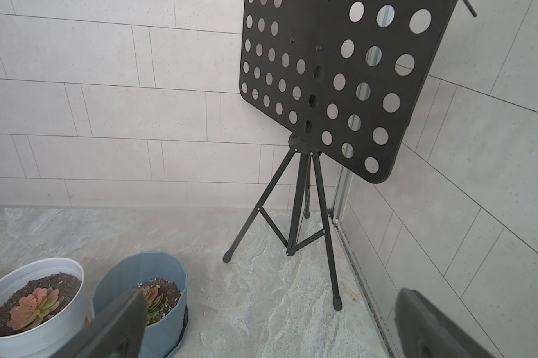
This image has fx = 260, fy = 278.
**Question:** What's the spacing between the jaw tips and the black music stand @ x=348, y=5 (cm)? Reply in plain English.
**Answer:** About 36.8 cm straight-line.

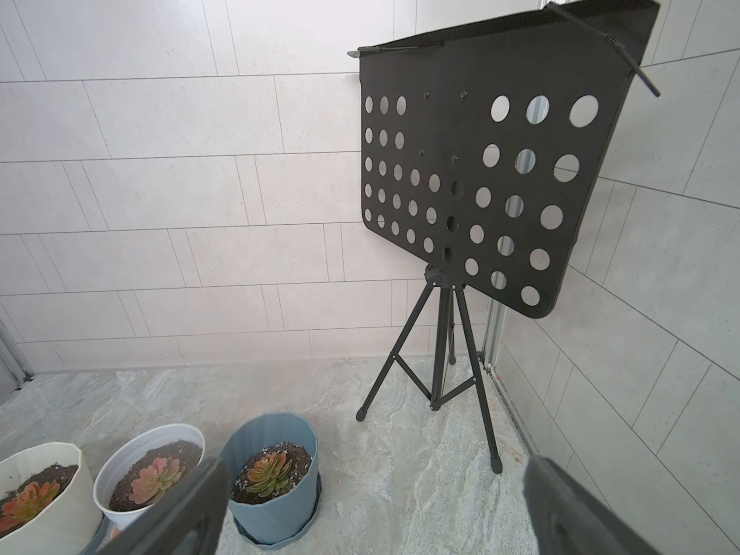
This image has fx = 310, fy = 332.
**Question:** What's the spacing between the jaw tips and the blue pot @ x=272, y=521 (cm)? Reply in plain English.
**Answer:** About 40.9 cm straight-line.

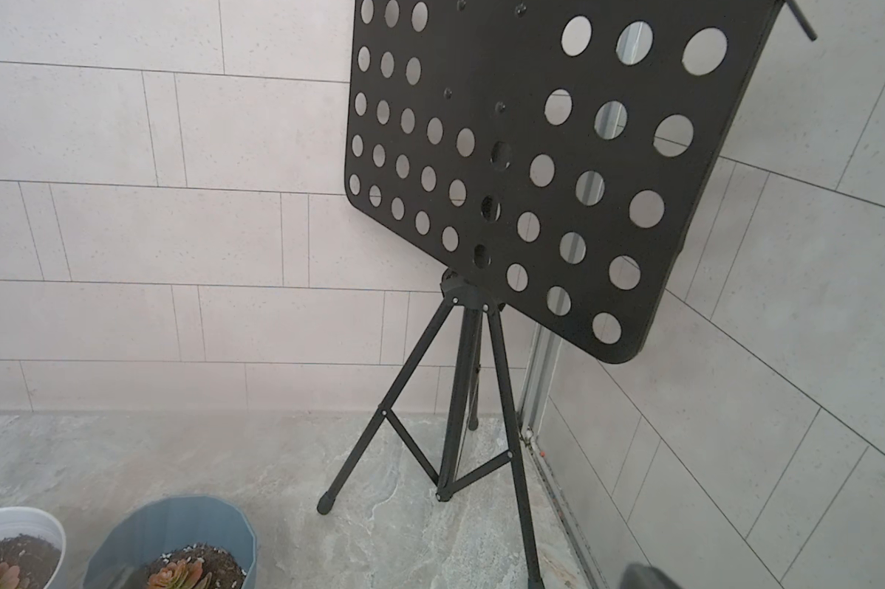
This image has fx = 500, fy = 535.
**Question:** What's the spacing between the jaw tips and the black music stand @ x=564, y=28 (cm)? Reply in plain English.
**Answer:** About 37.0 cm straight-line.

